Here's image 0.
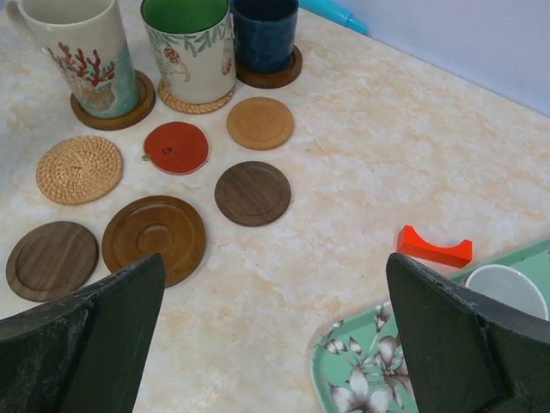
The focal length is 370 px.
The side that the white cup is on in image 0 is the right.
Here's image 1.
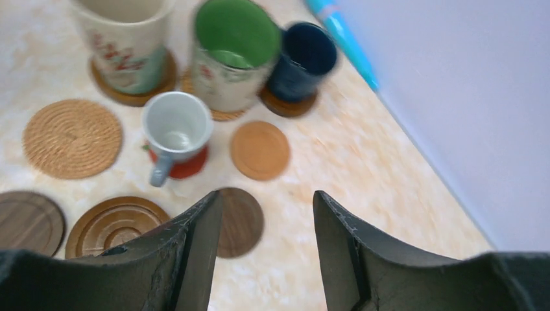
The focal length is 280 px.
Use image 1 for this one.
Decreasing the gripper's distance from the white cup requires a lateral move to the left.
